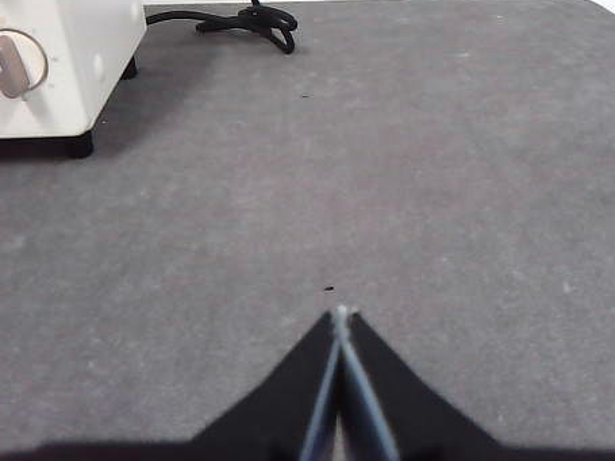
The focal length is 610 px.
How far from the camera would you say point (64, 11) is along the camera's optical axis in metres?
0.369

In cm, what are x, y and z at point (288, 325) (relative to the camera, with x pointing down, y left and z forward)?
(4.6, 0.9, 30.0)

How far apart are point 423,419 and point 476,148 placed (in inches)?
14.93

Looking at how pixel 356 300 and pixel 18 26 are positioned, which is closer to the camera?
pixel 356 300

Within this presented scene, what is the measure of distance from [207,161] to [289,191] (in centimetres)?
7.1

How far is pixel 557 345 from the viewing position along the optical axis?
284 millimetres

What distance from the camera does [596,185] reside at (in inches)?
15.49

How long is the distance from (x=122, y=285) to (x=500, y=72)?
1.312ft

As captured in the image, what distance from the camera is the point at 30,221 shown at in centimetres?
37.5

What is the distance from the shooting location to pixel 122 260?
34.3 cm

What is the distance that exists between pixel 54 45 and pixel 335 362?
0.333 meters

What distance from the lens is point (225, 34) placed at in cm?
65.1

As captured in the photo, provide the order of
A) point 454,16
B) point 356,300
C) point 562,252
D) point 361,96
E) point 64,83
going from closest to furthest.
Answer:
point 356,300
point 562,252
point 64,83
point 361,96
point 454,16

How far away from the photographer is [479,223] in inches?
14.30

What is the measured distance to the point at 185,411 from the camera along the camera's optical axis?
0.261 m

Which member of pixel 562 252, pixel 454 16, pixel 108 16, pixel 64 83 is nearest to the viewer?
pixel 562 252

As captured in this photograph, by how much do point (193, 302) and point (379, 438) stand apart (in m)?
0.239

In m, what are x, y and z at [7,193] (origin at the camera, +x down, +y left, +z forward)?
(-0.023, 0.189, 0.399)

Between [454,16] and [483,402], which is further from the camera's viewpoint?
[454,16]

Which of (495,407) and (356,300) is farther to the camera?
(356,300)

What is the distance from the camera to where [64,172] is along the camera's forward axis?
42.1 centimetres

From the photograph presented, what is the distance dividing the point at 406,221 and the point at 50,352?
7.98 inches

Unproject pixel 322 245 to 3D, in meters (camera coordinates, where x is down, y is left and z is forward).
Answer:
(0.009, -0.009, 0.350)
